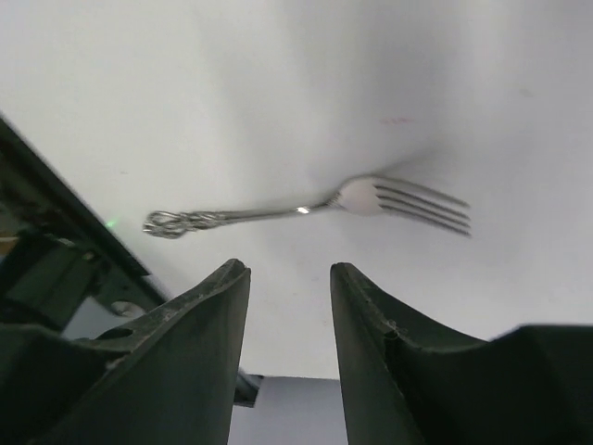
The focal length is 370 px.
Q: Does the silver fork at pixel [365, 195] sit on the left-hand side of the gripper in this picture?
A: no
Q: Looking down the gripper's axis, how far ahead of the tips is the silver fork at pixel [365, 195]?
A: approx. 55 mm
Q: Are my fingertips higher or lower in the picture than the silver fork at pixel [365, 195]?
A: lower
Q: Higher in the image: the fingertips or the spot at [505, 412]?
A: the fingertips
